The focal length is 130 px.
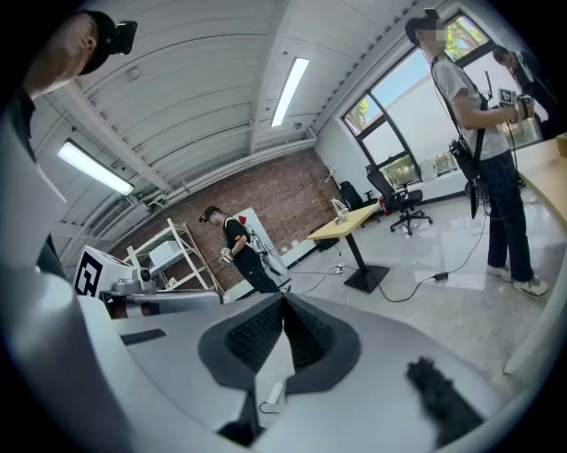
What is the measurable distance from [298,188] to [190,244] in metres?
2.807

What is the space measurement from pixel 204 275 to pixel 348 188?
3.931 metres

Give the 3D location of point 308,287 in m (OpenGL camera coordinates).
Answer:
(0.343, -0.907, -1.897)

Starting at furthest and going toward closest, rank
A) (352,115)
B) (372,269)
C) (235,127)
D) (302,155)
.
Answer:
(302,155) > (352,115) > (235,127) > (372,269)

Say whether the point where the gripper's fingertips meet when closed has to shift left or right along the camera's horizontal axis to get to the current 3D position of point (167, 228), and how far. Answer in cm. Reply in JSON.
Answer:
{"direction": "left", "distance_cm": 195.7}

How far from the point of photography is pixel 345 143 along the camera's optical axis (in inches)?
110.65

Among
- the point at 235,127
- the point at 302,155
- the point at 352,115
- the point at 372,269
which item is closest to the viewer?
the point at 372,269

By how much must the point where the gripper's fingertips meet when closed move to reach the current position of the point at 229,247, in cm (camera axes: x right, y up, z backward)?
(-67.5, -19.4, -143.5)

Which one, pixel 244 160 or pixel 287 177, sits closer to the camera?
pixel 244 160

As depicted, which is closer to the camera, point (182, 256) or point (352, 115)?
point (182, 256)

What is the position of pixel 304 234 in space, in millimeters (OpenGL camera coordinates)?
(452, -173, -3261)

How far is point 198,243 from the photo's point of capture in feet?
8.233

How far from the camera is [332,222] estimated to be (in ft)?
5.202

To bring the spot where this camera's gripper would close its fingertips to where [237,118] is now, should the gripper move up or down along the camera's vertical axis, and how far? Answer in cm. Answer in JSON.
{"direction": "up", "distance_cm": 193.1}

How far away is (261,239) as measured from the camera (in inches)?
91.31

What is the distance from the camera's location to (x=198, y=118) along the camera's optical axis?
1.418 metres

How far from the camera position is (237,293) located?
2599mm

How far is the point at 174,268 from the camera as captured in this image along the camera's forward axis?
7.479 feet

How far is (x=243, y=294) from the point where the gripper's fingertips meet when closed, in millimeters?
3027

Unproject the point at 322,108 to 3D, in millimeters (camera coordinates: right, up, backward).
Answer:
(900, 2903, -2558)

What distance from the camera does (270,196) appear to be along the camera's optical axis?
310.7 centimetres

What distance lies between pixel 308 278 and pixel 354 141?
329.0 cm

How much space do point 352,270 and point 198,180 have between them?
3.078m

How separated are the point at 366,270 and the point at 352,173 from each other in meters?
2.702

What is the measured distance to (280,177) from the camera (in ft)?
10.624

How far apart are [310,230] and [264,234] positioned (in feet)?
4.582

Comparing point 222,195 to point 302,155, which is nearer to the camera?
point 222,195
